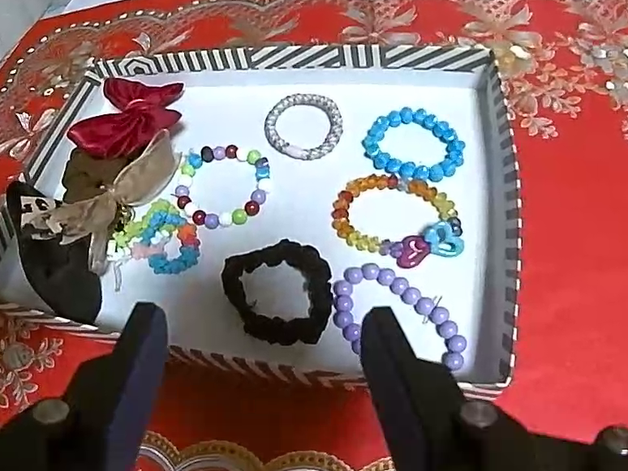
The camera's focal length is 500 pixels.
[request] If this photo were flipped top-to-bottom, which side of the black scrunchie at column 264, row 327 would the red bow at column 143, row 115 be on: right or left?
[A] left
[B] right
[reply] A
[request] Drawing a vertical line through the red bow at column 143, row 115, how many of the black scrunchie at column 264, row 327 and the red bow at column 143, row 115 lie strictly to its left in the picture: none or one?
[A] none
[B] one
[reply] A
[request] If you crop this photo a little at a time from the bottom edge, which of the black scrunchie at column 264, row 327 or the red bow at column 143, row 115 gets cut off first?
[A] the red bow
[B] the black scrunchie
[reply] B
